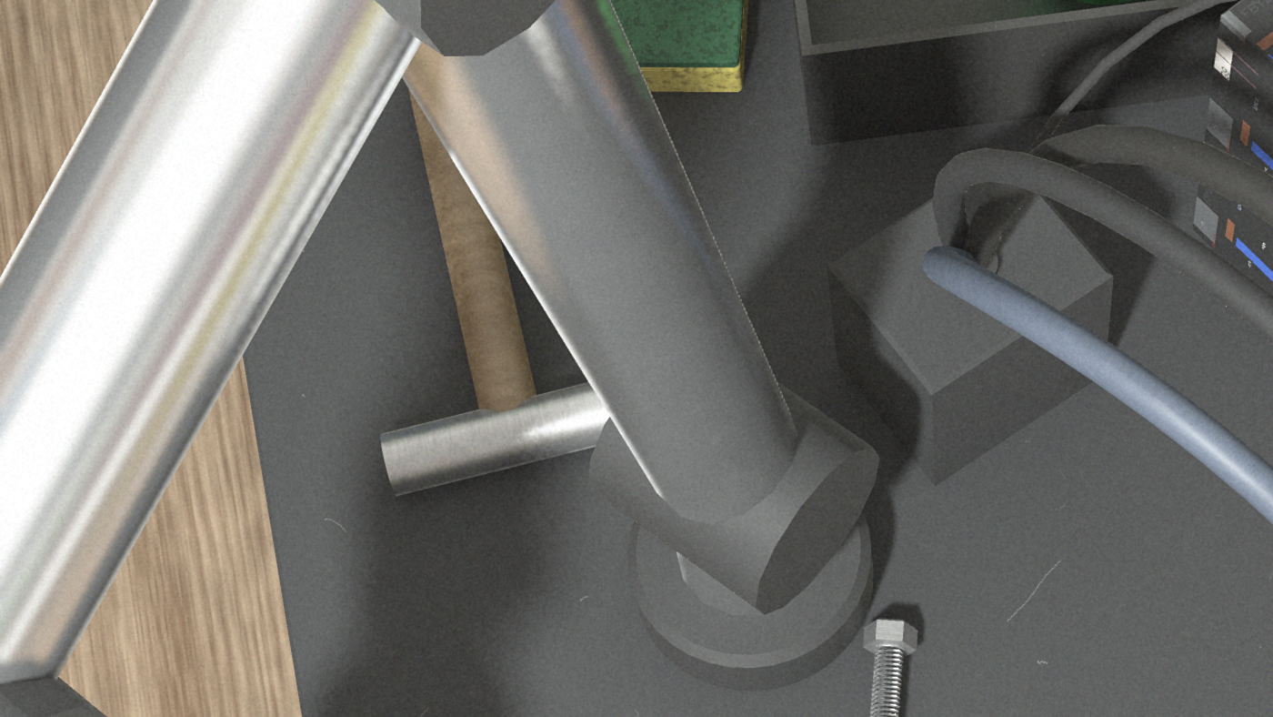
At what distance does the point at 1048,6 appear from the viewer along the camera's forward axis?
1318 mm

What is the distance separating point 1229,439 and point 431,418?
0.453 metres

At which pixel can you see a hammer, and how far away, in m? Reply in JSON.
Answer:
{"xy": [492, 357], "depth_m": 1.245}

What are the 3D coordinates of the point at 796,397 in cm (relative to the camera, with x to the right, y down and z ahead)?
(6.0, 1.5, 110.6)

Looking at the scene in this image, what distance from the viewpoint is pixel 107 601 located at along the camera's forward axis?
2.198 meters

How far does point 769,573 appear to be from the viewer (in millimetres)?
1081

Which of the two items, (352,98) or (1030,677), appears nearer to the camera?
(352,98)

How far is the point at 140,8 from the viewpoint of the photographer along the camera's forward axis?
2.431 m

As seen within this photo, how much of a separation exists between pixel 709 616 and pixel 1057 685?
143 mm

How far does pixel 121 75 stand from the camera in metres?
0.668

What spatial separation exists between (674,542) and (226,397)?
1.208 m

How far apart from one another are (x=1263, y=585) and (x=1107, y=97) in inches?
9.15

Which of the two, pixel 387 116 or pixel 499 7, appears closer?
pixel 499 7

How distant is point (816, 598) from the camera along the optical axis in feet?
3.842

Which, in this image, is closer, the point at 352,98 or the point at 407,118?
the point at 352,98

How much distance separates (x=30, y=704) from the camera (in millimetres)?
687

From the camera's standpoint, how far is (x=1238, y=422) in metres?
1.223

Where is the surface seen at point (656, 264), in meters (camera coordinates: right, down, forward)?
(0.006, -0.028, 0.861)
